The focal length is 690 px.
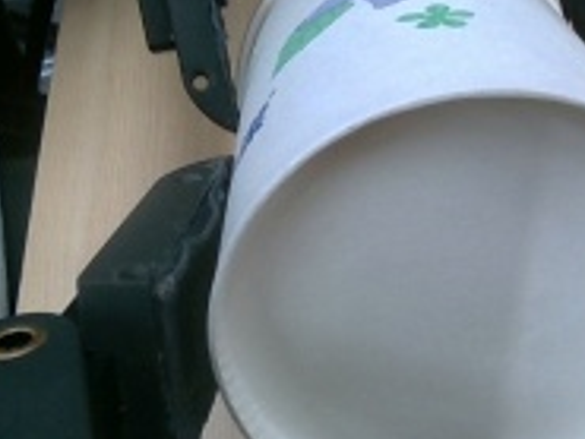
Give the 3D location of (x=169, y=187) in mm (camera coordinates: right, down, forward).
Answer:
(-16, -4, 91)

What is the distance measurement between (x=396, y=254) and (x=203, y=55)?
0.250ft

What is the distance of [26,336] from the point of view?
73 millimetres

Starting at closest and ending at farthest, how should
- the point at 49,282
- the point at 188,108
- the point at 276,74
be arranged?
the point at 276,74 → the point at 49,282 → the point at 188,108

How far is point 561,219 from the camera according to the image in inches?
2.58

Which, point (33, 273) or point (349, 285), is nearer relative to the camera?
point (349, 285)

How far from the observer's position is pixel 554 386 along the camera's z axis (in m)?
0.073

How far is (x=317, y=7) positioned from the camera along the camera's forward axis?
0.089 meters

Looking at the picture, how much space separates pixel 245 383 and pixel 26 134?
35.4 cm

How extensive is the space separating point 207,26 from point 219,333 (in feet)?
0.243

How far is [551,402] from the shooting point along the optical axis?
7.3 cm

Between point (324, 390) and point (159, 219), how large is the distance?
0.027 metres

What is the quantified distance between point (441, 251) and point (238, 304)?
0.021 m

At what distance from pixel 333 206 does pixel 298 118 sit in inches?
0.40

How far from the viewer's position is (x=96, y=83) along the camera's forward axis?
0.305 meters

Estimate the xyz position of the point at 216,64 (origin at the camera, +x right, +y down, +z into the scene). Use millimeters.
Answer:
(-14, -29, 131)

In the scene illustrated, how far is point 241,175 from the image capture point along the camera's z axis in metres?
0.075

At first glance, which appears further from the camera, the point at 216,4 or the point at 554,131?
the point at 216,4

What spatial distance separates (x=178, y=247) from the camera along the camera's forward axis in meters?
0.077

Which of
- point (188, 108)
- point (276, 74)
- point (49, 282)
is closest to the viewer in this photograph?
point (276, 74)

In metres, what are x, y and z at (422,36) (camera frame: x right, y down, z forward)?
(0.014, -0.019, 0.070)

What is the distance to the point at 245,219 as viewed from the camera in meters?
0.067

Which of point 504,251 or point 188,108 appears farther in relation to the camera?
point 188,108
